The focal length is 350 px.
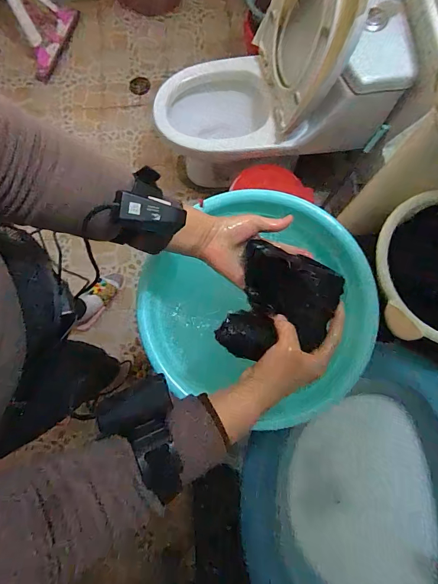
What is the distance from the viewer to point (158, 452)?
1.078 feet

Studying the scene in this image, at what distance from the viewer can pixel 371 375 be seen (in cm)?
64.4

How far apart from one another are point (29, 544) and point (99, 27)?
1.786m

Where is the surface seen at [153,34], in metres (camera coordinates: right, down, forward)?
(-0.280, -1.099, 1.427)

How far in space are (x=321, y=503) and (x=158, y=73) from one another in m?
1.561

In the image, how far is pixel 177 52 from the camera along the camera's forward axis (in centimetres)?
141.7

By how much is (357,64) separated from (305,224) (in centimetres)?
55.0

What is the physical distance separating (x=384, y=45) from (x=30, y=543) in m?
1.065

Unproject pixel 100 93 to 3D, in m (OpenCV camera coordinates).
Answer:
(-0.494, -0.829, 1.409)

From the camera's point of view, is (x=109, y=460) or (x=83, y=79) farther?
(x=83, y=79)

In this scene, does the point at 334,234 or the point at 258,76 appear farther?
the point at 258,76

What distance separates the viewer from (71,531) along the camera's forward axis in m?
0.296

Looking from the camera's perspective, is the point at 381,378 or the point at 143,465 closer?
the point at 143,465

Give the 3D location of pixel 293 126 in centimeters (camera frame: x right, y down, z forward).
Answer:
(20.5, -46.1, 95.5)

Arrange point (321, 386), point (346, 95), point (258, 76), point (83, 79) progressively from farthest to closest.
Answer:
point (83, 79) → point (258, 76) → point (346, 95) → point (321, 386)

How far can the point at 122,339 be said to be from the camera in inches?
49.69

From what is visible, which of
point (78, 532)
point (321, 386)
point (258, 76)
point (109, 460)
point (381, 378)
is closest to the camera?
point (78, 532)

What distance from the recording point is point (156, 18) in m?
1.421

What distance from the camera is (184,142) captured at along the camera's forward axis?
1.050m

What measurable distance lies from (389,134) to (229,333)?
2.367 feet

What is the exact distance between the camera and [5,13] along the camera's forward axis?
133.8 cm

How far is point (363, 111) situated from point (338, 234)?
548 millimetres

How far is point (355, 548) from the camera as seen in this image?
2.097ft
